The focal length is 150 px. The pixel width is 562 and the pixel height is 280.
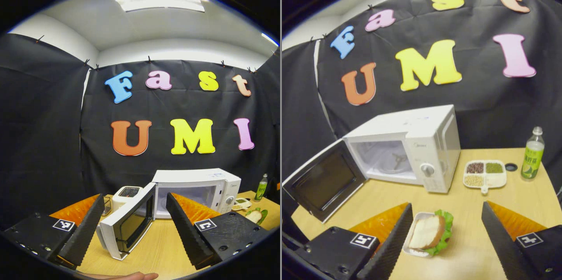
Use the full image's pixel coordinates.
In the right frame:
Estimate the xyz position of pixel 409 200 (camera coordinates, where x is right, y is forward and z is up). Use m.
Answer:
(-0.053, 0.462, -0.242)

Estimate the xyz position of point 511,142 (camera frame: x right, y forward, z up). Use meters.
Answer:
(0.460, 0.634, -0.008)

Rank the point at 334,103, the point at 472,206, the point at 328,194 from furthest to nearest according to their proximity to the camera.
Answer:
the point at 334,103, the point at 328,194, the point at 472,206

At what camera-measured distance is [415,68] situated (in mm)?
680

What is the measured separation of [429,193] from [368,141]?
0.308 m

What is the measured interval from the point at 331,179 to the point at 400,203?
1.026ft

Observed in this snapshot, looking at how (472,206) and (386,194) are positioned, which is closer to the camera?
(472,206)

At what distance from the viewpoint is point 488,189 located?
416 mm

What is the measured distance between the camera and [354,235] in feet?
0.209

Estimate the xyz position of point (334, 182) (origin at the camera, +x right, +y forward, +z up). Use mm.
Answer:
(-378, 492, -190)

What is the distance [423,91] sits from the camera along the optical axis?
72.7cm

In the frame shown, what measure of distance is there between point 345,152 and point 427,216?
1.463ft

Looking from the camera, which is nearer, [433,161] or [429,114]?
[433,161]

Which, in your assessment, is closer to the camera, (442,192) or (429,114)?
(442,192)

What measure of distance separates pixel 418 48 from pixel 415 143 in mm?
619

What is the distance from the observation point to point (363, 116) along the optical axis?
0.913 meters

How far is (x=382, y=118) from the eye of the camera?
719 millimetres

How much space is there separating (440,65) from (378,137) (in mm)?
501

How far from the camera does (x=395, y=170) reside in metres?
0.584

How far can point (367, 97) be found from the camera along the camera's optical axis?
32.92 inches

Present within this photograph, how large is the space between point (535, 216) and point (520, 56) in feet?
2.381

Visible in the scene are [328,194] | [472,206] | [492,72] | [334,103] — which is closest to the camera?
[472,206]

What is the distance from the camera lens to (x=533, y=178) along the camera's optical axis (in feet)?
1.202
